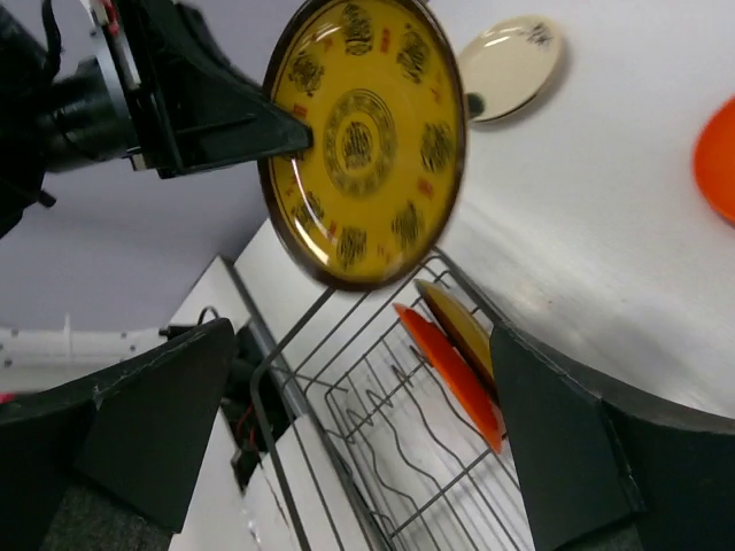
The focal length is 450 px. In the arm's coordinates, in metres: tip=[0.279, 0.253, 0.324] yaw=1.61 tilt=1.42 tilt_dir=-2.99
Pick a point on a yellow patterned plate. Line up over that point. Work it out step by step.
Yellow patterned plate: pixel (363, 69)
Spot straight below the gripper: (599, 445)
Gap right in the image ≈ -0.005 m
Gap up in the image ≈ 0.142 m
Image right, in the arm's axes = (cos(yaw), sin(yaw)) = (cos(1.61), sin(1.61)) = (-0.039, 0.999)
Image up, in the arm's axes = (-sin(yaw), cos(yaw)) = (-0.999, -0.039)
Move = gap right · image right + gap up · image up = -0.005 · (-0.039, 0.999) + 0.142 · (-0.999, -0.039) = (-0.142, -0.011) m
New position = tip + move = (0.279, 0.253) + (-0.142, -0.011) = (0.137, 0.242) m
Distance to move = √((-0.142)² + (-0.011)²) = 0.142 m
Already lined up (within 0.02 m)? 0.142 ≥ 0.02, so no
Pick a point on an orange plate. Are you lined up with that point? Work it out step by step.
Orange plate: pixel (448, 362)
Spot straight below the gripper: (599, 445)
Gap right in the image ≈ -0.058 m
Gap up in the image ≈ 0.045 m
Image right, in the arm's axes = (cos(yaw), sin(yaw)) = (cos(1.61), sin(1.61)) = (-0.039, 0.999)
Image up, in the arm's axes = (-sin(yaw), cos(yaw)) = (-0.999, -0.039)
Move = gap right · image right + gap up · image up = -0.058 · (-0.039, 0.999) + 0.045 · (-0.999, -0.039) = (-0.043, -0.060) m
New position = tip + move = (0.279, 0.253) + (-0.043, -0.060) = (0.236, 0.193) m
Distance to move = √((-0.043)² + (-0.060)²) = 0.074 m
Lined up (within 0.02 m)? 0.074 ≥ 0.02, so no
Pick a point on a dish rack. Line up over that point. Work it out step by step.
Dish rack: pixel (427, 487)
Spot straight below the gripper: (599, 445)
Gap right in the image ≈ -0.164 m
Gap up in the image ≈ -0.024 m
Image right, in the arm's axes = (cos(yaw), sin(yaw)) = (cos(1.61), sin(1.61)) = (-0.039, 0.999)
Image up, in the arm's axes = (-sin(yaw), cos(yaw)) = (-0.999, -0.039)
Move = gap right · image right + gap up · image up = -0.164 · (-0.039, 0.999) + (-0.024) · (-0.999, -0.039) = (0.030, -0.163) m
New position = tip + move = (0.279, 0.253) + (0.030, -0.163) = (0.309, 0.090) m
Distance to move = √(0.030² + (-0.163)²) = 0.166 m
Already lined up (within 0.02 m)? 0.166 ≥ 0.02, so no
